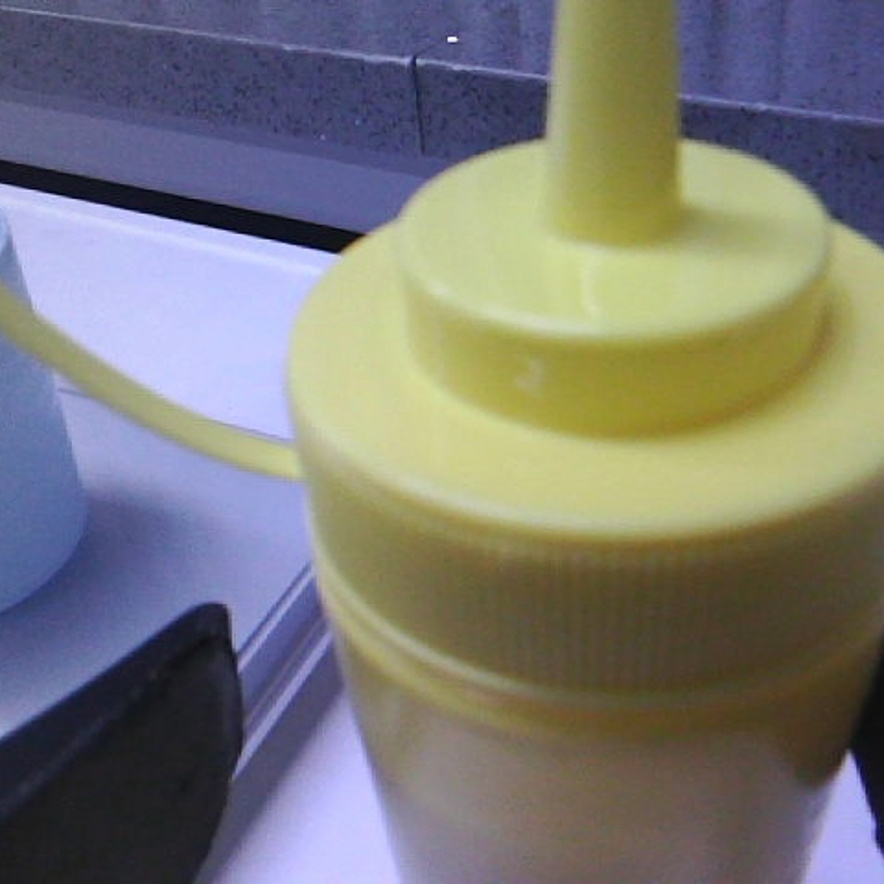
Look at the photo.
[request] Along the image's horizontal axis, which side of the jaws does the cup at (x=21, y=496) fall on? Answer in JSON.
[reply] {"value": "left"}
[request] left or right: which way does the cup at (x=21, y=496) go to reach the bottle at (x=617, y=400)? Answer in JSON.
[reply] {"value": "right"}
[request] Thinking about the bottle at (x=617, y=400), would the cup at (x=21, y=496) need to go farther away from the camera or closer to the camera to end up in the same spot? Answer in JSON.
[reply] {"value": "closer"}
